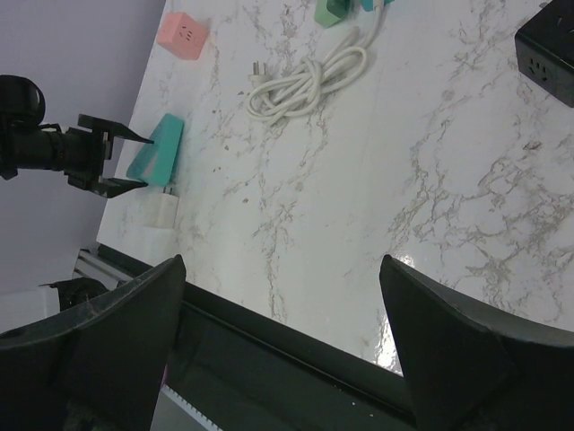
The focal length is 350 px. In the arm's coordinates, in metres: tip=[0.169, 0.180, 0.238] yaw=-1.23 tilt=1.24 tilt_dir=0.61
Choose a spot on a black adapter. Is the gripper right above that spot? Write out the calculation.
Black adapter: pixel (544, 40)
Going straight down, the gripper lands at: (432, 292)
Offset right in the picture ~ 0.118 m
Offset up in the picture ~ 0.175 m
Picture right, in the arm's axes = (cos(yaw), sin(yaw)) = (cos(-1.23), sin(-1.23)) = (0.334, -0.942)
Picture up, in the arm's axes = (-sin(yaw), cos(yaw)) = (0.942, 0.334)
Move = offset right * picture right + offset up * picture up = 0.118 * (0.334, -0.942) + 0.175 * (0.942, 0.334) = (0.204, -0.053) m
Goal = tip + move = (0.169, 0.180) + (0.204, -0.053) = (0.373, 0.127) m
Length of the move = sqrt(0.204**2 + (-0.053)**2) = 0.211 m
Lined up (within 0.02 m)? 0.211 >= 0.02, so no
